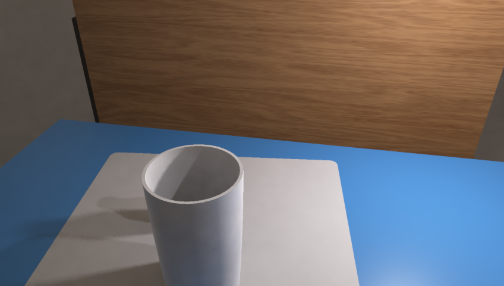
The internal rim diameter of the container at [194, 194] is 12.6 cm.
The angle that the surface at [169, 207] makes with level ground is 89°.
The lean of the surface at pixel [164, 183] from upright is 1°.
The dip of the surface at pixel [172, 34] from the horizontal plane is 90°.
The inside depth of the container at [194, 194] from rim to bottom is 21.5 cm.
